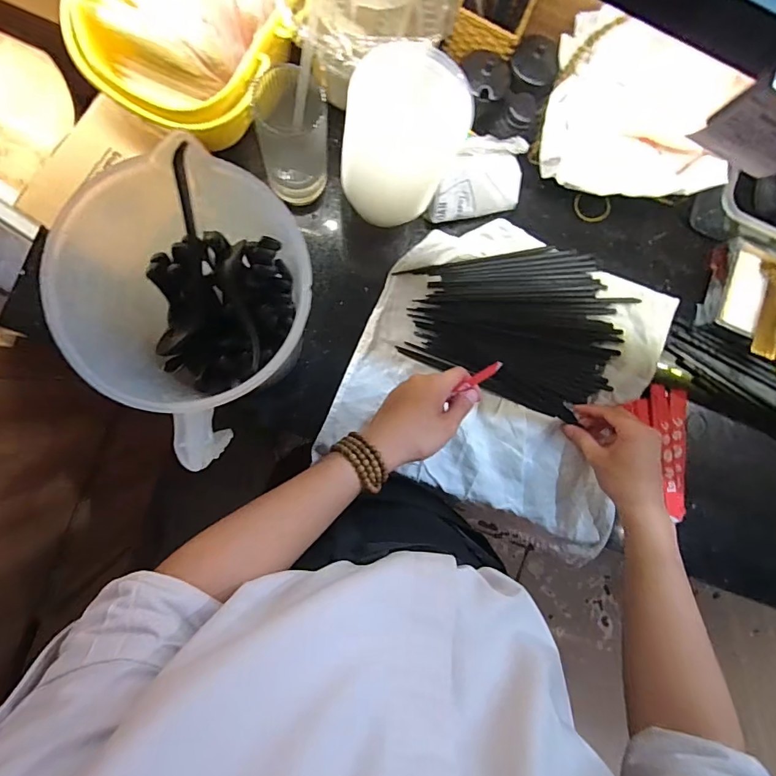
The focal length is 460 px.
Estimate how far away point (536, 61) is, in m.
0.53
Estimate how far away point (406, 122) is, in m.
0.43
